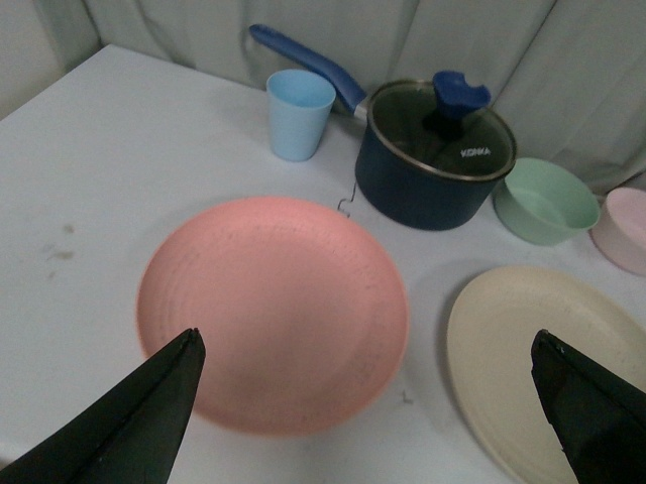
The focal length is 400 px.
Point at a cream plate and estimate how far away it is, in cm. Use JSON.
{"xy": [512, 301], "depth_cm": 40.8}
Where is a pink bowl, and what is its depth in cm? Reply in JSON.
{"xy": [618, 234], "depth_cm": 46.8}
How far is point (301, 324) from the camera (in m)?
0.35
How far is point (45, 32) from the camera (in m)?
0.48
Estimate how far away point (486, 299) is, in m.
0.40
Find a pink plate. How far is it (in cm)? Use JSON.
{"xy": [293, 294], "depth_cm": 37.1}
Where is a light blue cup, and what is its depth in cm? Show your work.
Pixel: (301, 96)
Opposite edges: (301, 70), (301, 160)
Apparent size = 160 − 70 = 90 px
Physical size ≈ 10.3 cm
Distance from the camera = focal length × physical size ÷ apparent size = 400 × 10.3 ÷ 90 = 45.8 cm
